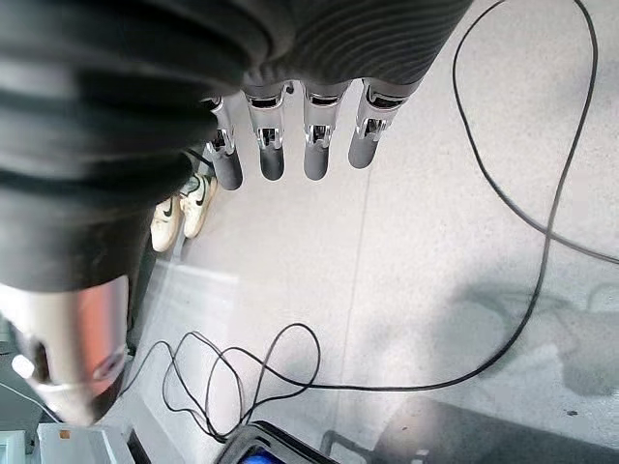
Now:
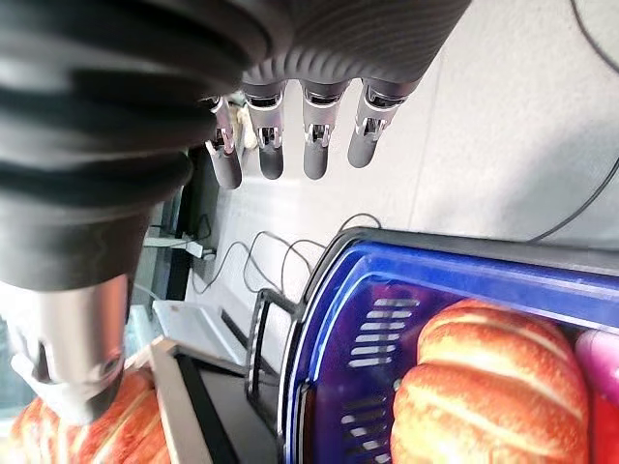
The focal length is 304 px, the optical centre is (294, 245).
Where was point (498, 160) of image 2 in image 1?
[424, 285]
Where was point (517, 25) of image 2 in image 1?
[430, 165]
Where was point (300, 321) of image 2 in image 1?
out of view
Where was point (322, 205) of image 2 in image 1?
[257, 309]
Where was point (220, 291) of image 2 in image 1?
[132, 405]
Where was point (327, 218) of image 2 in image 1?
[262, 325]
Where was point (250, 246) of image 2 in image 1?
[176, 348]
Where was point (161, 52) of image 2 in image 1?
on the gripper
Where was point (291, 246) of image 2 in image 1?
[221, 355]
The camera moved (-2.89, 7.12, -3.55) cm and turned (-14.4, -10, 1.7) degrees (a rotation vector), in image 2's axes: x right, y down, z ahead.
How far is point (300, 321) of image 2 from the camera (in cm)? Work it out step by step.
Match in image 1: out of view, so can't triangulate
Estimated depth ~ 28.3 cm
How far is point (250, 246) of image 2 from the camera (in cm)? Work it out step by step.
Match in image 1: (176, 348)
Lens distortion: small
With the camera's turn undone = (176, 348) rotated by (14.4, 10, -1.7) degrees = (240, 267)
Disparity in y = 267 - 246 = 21 px
Pixels from centre = 267 - 245 = 22 px
Depth = (focal length * move down - pixels from centre * move ahead) / disparity = (304 * 7.12 - 22 * (-3.55)) / 21 = (2164.48 - (-78.1)) / 21 = 2242.58 / 21 = 106.8 cm
